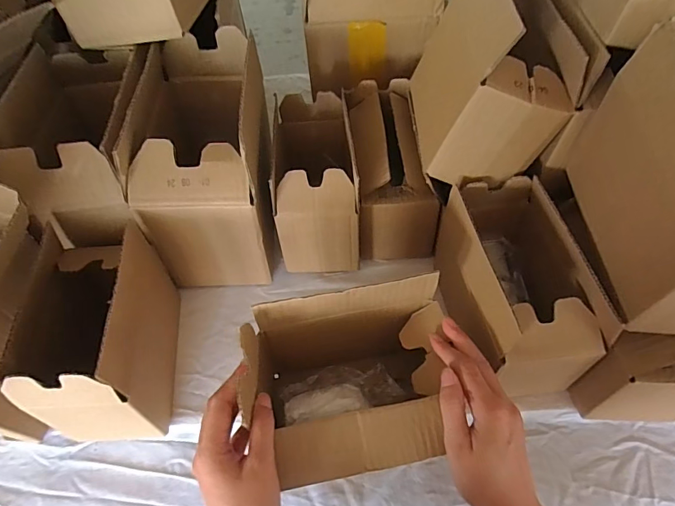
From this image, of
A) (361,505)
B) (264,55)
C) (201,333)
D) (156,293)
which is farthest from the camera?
(264,55)

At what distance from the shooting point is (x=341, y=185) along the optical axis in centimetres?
47.1

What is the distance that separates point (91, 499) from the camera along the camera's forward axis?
0.426 meters

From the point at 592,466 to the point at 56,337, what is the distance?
548 millimetres

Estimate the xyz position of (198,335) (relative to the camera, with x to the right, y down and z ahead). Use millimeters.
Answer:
(-175, 104, 532)

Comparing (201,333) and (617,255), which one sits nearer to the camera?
(617,255)

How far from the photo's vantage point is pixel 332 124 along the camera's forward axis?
1.926 feet

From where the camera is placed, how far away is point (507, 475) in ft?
1.057

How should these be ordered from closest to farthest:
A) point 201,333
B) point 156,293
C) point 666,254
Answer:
point 666,254, point 156,293, point 201,333

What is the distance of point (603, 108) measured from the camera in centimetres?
36.0

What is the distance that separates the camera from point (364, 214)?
50.2cm

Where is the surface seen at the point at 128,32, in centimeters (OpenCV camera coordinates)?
(-24.2, -25.4, 48.6)

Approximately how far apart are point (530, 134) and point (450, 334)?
19.7 cm

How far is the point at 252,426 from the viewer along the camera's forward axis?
333 mm

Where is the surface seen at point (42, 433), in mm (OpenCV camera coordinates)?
(-321, 197, 457)

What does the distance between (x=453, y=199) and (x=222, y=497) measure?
336mm

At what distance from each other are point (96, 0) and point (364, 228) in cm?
39.0

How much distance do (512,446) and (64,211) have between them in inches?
19.12

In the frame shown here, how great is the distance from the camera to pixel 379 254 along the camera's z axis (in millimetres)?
566

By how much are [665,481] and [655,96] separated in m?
0.369

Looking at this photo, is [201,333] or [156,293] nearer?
[156,293]

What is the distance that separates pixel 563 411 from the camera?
45.5cm

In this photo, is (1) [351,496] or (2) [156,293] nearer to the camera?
(1) [351,496]
